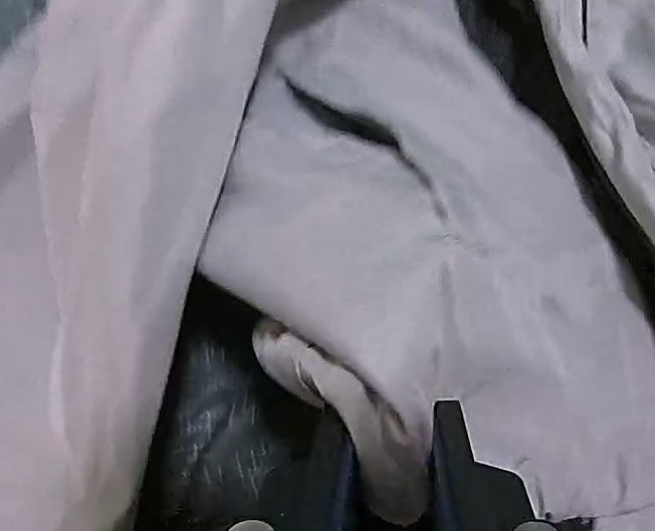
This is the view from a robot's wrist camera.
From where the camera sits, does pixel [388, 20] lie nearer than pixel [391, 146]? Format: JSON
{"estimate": false}
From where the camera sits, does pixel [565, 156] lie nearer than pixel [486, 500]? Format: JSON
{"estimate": false}
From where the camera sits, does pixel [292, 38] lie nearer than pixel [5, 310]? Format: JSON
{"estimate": false}
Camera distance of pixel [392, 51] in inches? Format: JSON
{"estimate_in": 10.8}
